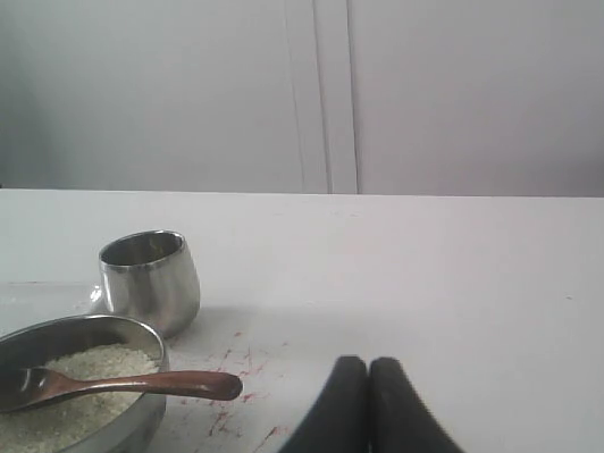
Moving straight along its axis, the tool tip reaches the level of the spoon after 0.21m.
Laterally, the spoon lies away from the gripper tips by 0.20m left.
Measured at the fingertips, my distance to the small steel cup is 0.37m.
